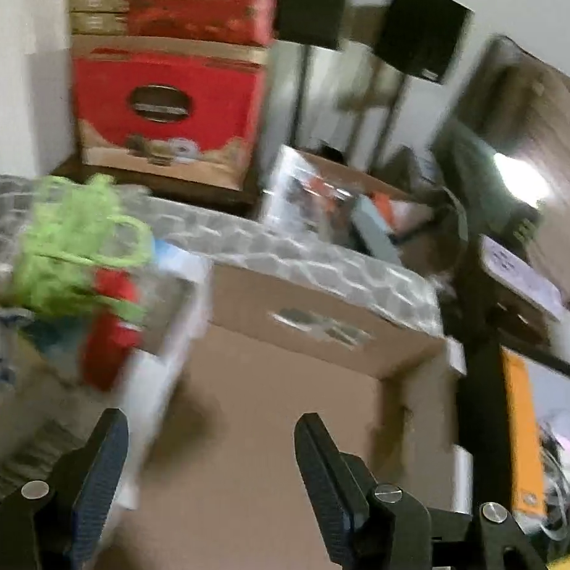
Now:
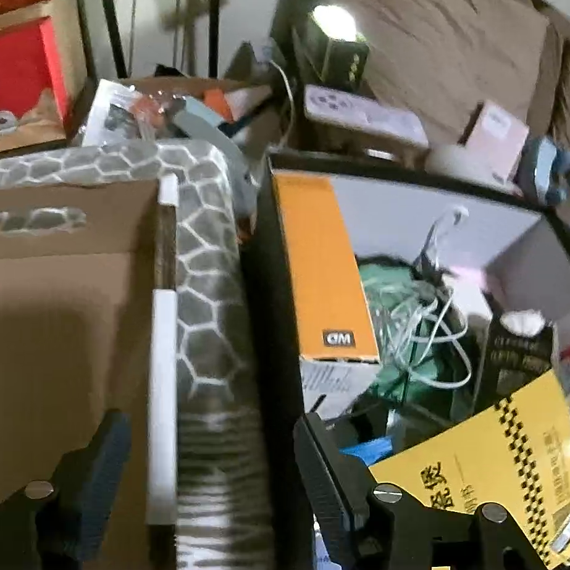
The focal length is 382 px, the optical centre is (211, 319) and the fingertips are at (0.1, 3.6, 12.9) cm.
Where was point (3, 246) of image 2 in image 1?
[269, 330]
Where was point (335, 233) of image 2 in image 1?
[529, 412]
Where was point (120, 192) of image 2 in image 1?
[413, 338]
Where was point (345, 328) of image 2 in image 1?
[532, 491]
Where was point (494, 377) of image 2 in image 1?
out of view
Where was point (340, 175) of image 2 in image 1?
[532, 360]
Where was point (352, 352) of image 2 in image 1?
[535, 510]
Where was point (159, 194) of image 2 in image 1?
[446, 355]
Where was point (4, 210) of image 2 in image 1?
[296, 305]
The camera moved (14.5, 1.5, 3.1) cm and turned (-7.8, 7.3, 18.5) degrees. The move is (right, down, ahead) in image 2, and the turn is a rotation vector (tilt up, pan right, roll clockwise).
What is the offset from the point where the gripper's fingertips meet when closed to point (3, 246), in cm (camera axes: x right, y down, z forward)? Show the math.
Same point in image 1: (269, 330)
Lens distortion: too large to triangulate
Estimated depth ≈ 23.1 cm
Right of the camera ≈ -14.3 cm
Down from the camera ≈ -5.0 cm
From the fingertips = (right, down, depth) − fingertips = (-14.3, -5.0, 23.1) − (0.1, 3.6, 12.9) = (-14.4, -8.6, 10.2) cm
Between the fingers? no
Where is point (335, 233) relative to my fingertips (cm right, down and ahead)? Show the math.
Same point in image 1: (529, 412)
Lens distortion: too large to triangulate
Estimated depth ≈ 20.3 cm
Right of the camera ≈ 7.0 cm
Down from the camera ≈ -4.8 cm
From the fingertips = (right, down, depth) − fingertips = (7.0, -4.8, 20.3) − (0.1, 3.6, 12.9) = (6.9, -8.4, 7.4) cm
Between the fingers? no
